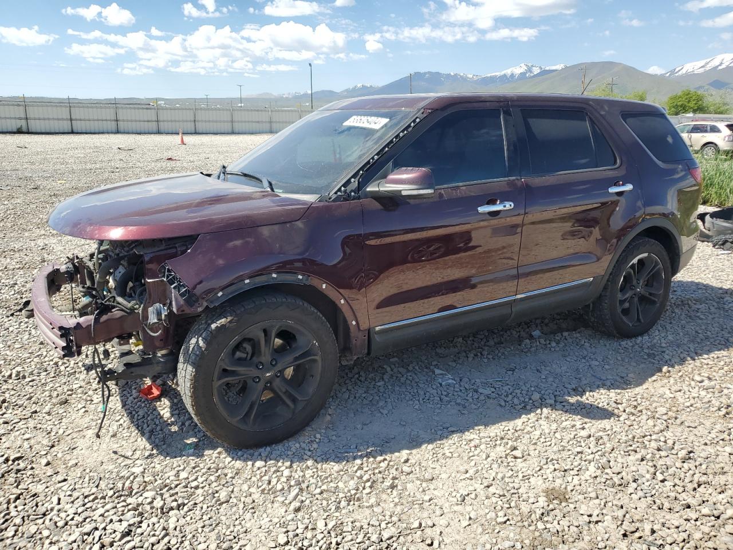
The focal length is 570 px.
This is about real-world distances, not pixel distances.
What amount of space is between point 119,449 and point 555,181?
134 inches

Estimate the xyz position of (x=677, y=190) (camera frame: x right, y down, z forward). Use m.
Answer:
(2.65, -0.72, 4.88)

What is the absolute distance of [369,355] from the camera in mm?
3697

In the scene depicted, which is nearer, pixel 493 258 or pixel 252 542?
pixel 252 542

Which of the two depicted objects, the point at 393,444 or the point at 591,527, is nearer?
the point at 591,527

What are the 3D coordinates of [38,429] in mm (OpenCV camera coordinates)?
(-2008, 944, 3494)

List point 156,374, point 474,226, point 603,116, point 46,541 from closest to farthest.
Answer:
point 46,541 < point 156,374 < point 474,226 < point 603,116

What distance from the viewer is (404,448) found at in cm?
339

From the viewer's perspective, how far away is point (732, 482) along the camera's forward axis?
10.2 ft

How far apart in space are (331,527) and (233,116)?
50.7 meters

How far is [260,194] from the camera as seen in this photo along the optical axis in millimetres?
3518

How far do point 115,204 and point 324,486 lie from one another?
2.02m

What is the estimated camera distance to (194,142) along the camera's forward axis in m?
34.1

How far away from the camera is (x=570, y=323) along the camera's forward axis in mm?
5305

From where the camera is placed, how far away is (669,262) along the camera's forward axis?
200 inches

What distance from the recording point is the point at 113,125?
43.7 metres

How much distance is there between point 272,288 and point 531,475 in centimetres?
178

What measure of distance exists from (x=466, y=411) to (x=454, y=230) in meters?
1.21

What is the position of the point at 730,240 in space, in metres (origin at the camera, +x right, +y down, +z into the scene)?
(5.18, -0.49, 8.12)

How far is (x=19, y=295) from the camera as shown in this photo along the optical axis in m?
5.69

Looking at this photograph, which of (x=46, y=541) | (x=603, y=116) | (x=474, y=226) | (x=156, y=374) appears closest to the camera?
(x=46, y=541)

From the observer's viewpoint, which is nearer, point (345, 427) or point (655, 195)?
point (345, 427)

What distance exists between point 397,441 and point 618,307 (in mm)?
2456
